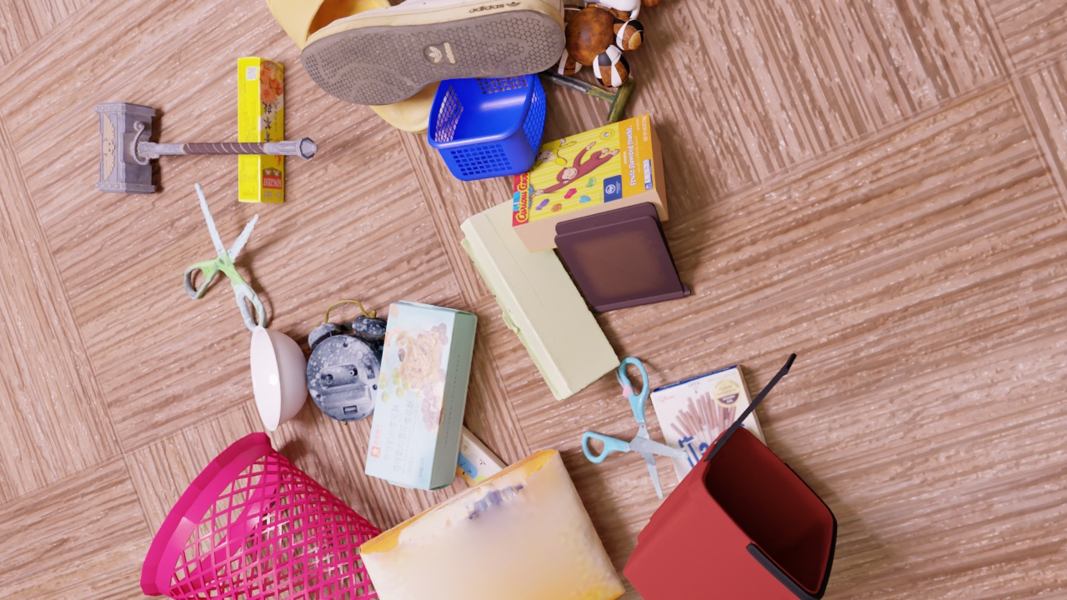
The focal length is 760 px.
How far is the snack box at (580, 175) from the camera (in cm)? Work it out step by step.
Edge pixels: (512, 202), (663, 165)
Actual size ≈ 13.6 cm
Size in pixels = √((663 − 512)² + (202 − 165)²) = 155 px
Depth = focal length × actual size / size in pixels = 760 × 13.6 / 155 = 66.7 cm
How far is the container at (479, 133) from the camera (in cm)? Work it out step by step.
Edge pixels: (428, 127), (544, 127)
Actual size ≈ 10.4 cm
Size in pixels = 544 − 428 = 116 px
Depth = focal length × actual size / size in pixels = 760 × 10.4 / 116 = 68.1 cm
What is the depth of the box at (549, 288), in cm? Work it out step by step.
Edge pixels: (482, 210), (590, 385)
Actual size ≈ 19.1 cm
Size in pixels = √((590 − 482)² + (385 − 210)²) = 206 px
Depth = focal length × actual size / size in pixels = 760 × 19.1 / 206 = 70.5 cm
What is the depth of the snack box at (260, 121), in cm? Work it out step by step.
Edge pixels: (260, 57), (261, 203)
Actual size ≈ 15.3 cm
Size in pixels = √((261 − 260)² + (203 − 57)²) = 146 px
Depth = focal length × actual size / size in pixels = 760 × 15.3 / 146 = 79.6 cm
